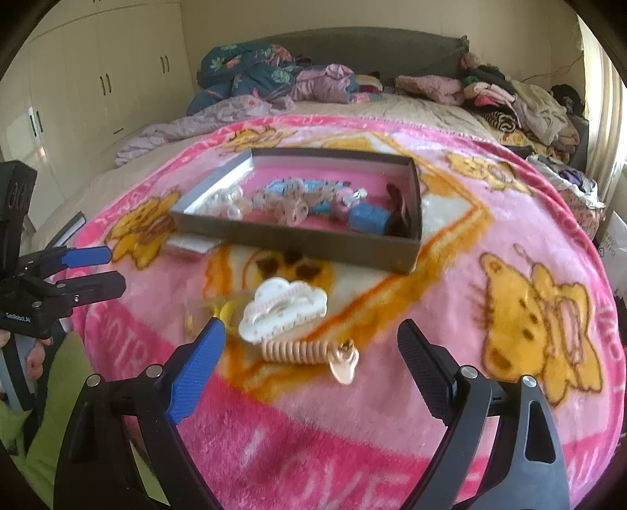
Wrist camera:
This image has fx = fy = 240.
| the box @ [314, 239] → the blue block @ [370, 220] length (millimetres) | 65 |
| the spot at pixel [218, 261] range from camera (millimetres) | 253 |
| estimated 3D distance, the spot at pixel [424, 175] to the spot at pixel [190, 193] (millimetres) | 381 |
| the box @ [314, 239] observed depth (millimetres) | 227 |
